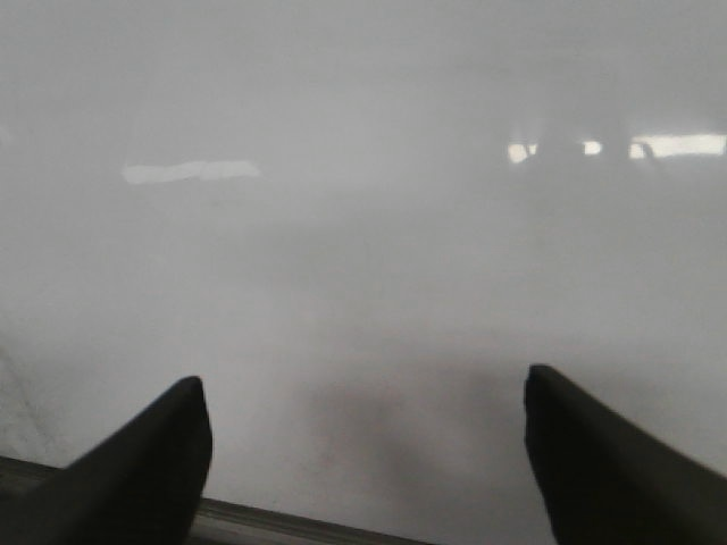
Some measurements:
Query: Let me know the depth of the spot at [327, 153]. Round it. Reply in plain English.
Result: Depth: 7 inches.
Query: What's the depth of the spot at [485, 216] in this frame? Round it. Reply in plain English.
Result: The spot at [485, 216] sits about 7 inches away.
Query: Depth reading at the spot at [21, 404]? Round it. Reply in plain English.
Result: The spot at [21, 404] sits about 11 inches away.
